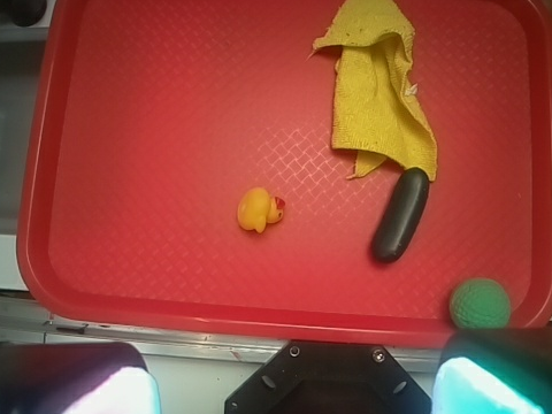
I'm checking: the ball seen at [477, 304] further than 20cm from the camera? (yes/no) Yes.
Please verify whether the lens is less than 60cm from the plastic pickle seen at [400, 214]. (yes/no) Yes.
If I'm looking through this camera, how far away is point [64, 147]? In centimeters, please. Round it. 30
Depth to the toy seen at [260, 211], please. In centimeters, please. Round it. 27
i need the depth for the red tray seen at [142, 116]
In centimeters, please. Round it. 30
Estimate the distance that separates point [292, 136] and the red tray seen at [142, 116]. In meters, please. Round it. 0.12
